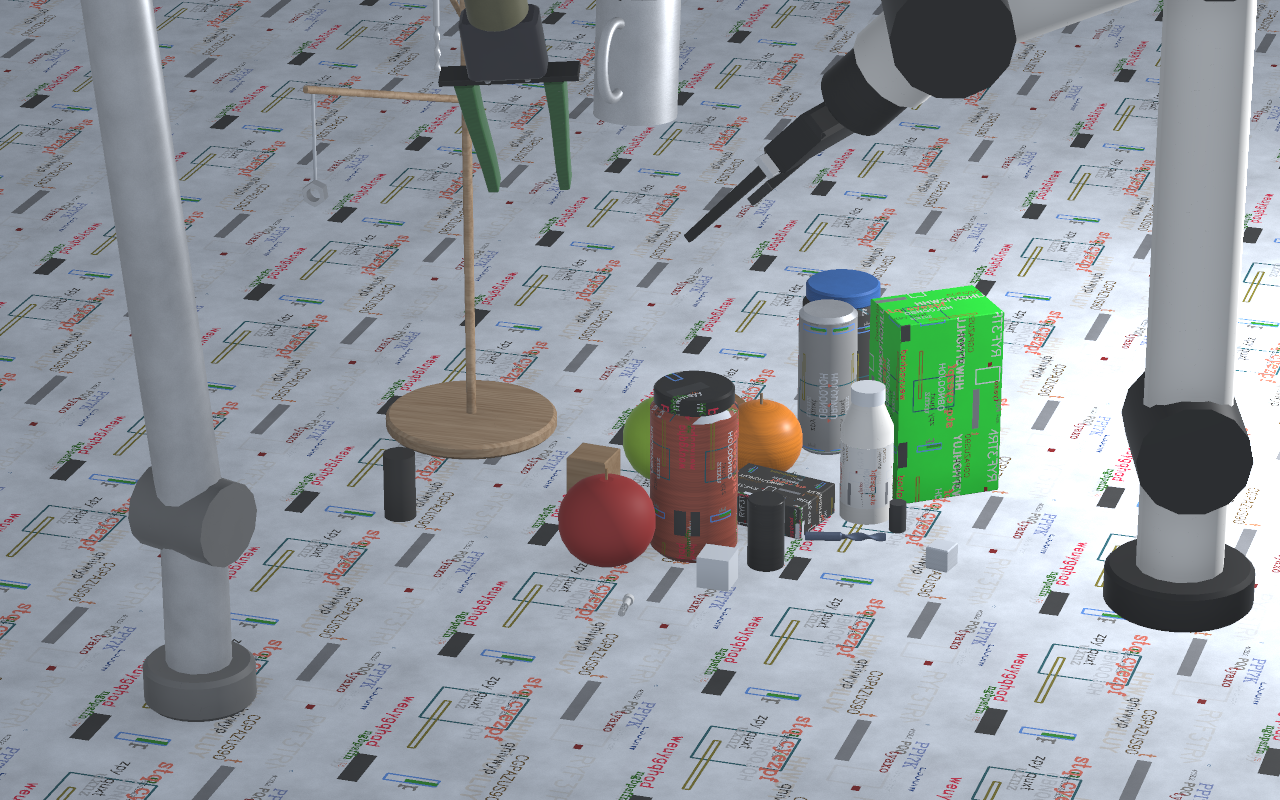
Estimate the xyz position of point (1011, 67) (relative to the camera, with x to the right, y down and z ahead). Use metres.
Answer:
(0.421, -0.377, 4.997)

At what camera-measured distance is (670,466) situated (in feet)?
12.314

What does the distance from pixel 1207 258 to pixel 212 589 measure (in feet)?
2.761

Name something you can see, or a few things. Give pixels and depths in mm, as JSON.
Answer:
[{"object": "can", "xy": [825, 372], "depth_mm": 3963}, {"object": "block", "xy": [941, 555], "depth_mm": 3766}]

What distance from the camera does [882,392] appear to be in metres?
3.826

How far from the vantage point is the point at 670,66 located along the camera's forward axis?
3891 millimetres

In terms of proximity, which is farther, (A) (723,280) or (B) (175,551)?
(A) (723,280)

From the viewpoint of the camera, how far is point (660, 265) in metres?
4.432

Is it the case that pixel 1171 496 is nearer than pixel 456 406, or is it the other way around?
pixel 1171 496

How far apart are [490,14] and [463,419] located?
54.0 centimetres

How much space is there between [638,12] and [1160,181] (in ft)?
1.786

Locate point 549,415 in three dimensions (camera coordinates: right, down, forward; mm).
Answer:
(-83, 14, 4047)

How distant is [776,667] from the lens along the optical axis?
360.5 cm

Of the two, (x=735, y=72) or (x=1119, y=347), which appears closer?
(x=1119, y=347)

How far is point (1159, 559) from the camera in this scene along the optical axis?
367.0 cm

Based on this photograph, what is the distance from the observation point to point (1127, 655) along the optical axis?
362.5 centimetres

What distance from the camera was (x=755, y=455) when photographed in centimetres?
391.3

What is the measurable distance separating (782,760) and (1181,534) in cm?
42.7
